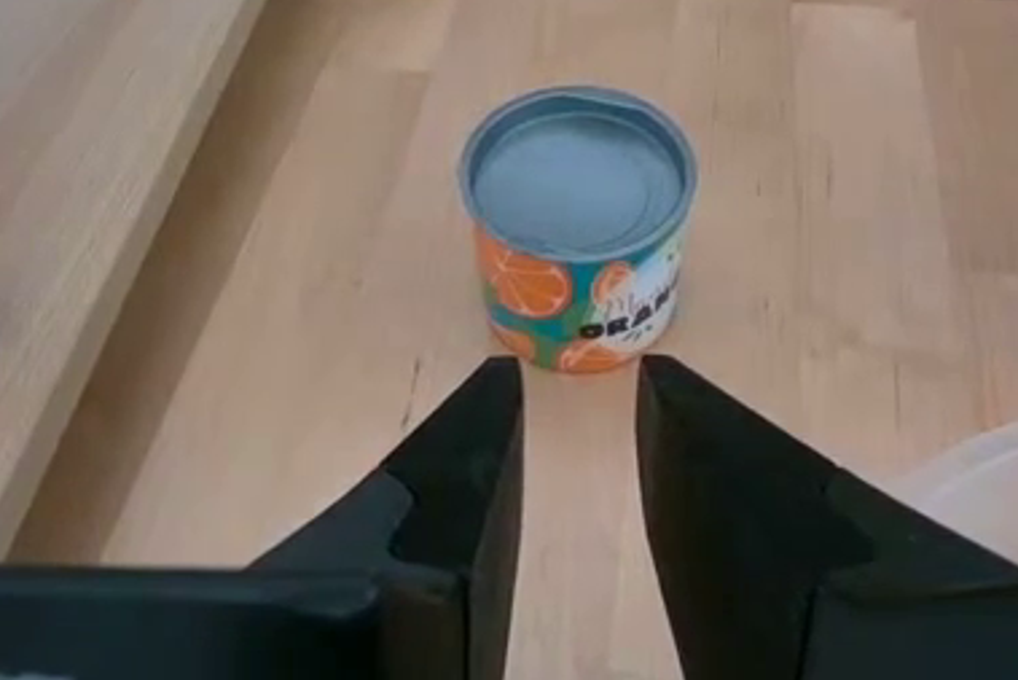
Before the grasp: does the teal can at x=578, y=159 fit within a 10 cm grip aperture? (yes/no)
Yes.
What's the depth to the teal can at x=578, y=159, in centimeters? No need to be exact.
25 cm.
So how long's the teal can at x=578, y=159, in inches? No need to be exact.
3 in.
